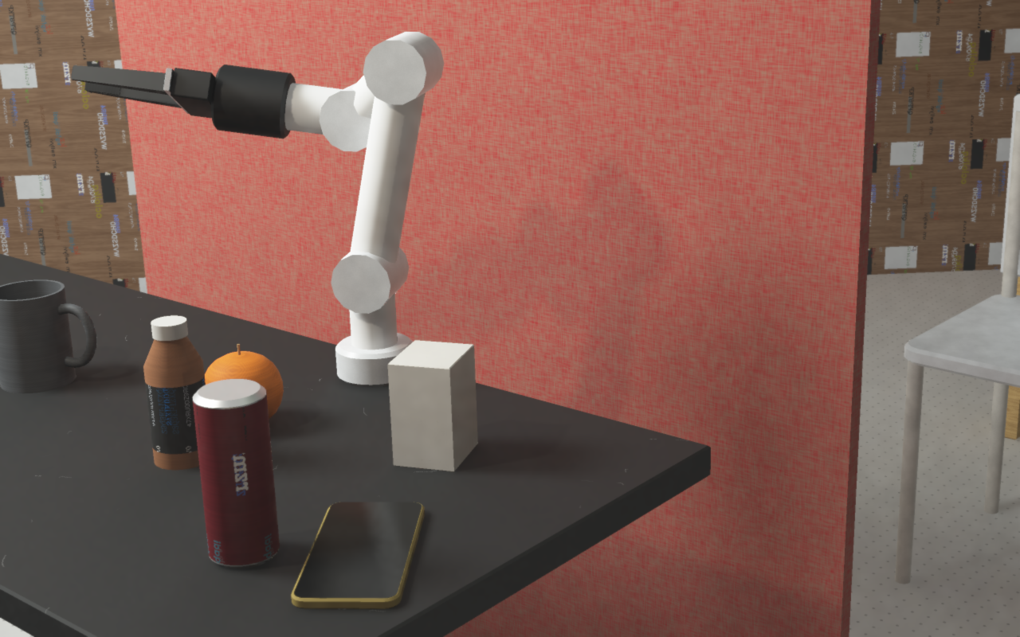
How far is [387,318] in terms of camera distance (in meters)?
1.417

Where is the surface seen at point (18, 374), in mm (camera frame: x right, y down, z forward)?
(-493, 56, 1424)

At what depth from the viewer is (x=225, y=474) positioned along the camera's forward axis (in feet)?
3.373

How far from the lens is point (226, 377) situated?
1288 millimetres

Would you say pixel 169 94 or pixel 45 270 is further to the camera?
pixel 45 270

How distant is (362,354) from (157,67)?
832mm

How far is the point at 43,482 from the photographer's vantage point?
47.89 inches

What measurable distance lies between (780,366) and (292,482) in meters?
0.551

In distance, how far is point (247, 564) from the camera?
105.1 cm

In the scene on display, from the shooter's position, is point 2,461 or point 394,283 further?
point 394,283

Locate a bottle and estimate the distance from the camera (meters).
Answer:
(173, 393), 1.213 meters

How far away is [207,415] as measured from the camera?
1.017 m

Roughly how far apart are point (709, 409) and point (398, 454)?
458 millimetres

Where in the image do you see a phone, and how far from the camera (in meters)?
[360, 556], 1.051 meters

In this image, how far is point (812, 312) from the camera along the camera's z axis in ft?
4.725

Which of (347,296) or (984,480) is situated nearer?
(347,296)

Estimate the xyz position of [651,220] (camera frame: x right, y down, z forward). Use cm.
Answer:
(15.4, -10.7, 154.2)

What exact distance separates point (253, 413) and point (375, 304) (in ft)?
1.254

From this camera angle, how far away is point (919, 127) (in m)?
4.419
